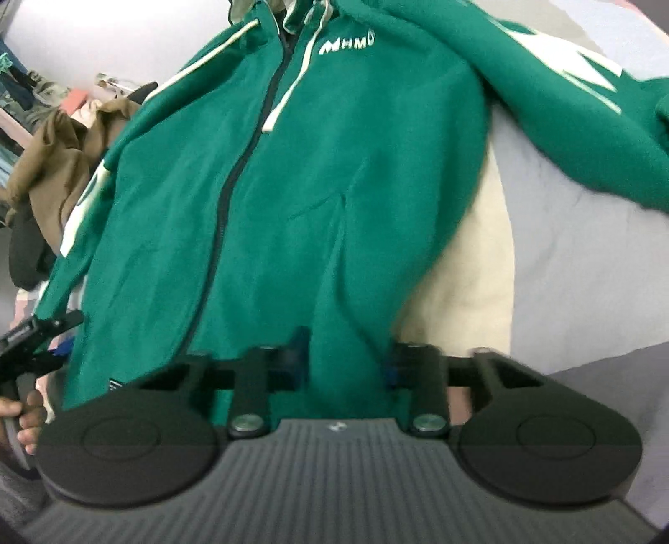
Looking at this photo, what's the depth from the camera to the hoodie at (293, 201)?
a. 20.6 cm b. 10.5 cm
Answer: a. 20.6 cm
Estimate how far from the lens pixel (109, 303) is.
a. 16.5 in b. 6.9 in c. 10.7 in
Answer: c. 10.7 in
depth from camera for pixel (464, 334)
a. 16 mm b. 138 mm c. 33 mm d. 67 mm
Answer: b. 138 mm
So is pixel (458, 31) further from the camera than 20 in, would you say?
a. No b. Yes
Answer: a. No
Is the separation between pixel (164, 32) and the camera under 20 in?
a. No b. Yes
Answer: a. No
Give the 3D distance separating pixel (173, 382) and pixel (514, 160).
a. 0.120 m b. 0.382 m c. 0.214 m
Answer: c. 0.214 m
